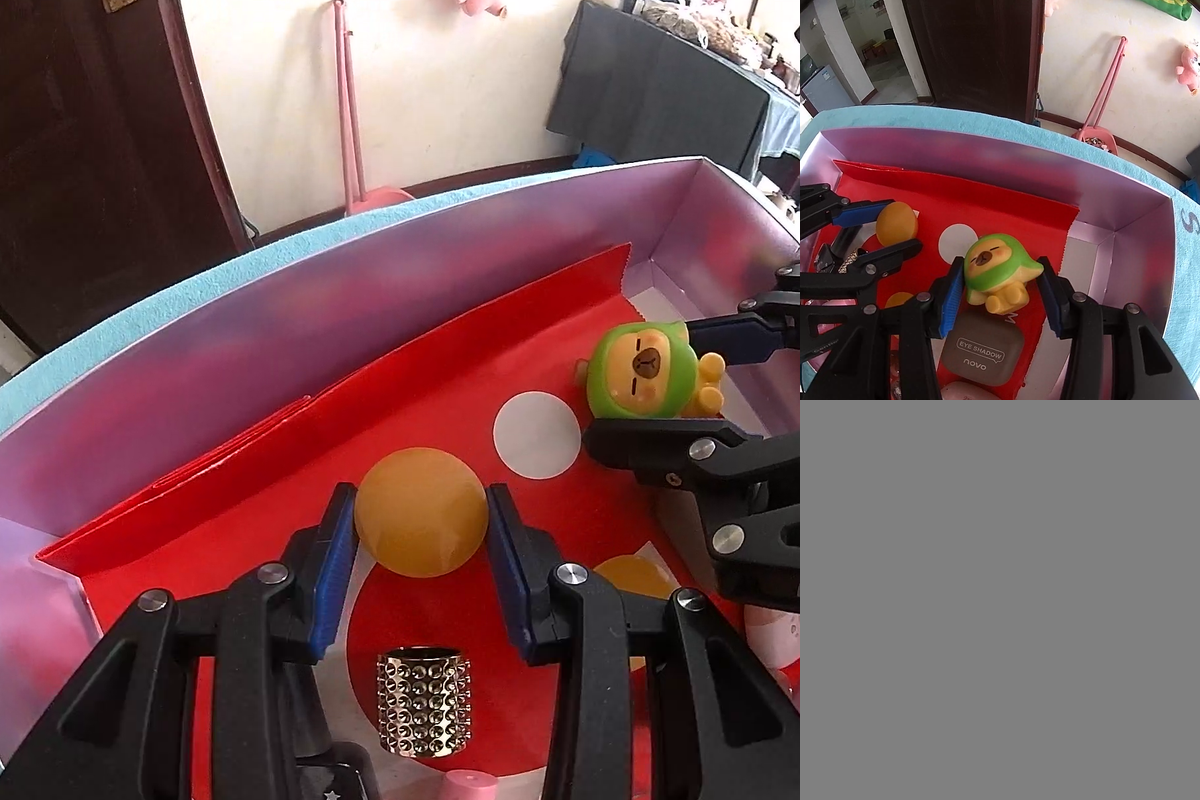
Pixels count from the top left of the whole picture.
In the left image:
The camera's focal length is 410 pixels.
The camera sees pixel [332, 53] at a depth of 70.7cm.
Pixel [405, 326] appears at a camera distance of 11.9cm.
Of pixel [560, 57] and pixel [497, 555], the more remote from the camera is pixel [560, 57].
Seen from the camera, of pixel [135, 259] and pixel [335, 523] the further one is pixel [135, 259].
The range from the camera to the orange ball at [422, 510] is 10.8cm.
Measured point to point, the orange ball at [422, 510] and pixel [405, 326] are 5.3cm apart.
The camera sees pixel [603, 505] at a depth of 12.5cm.
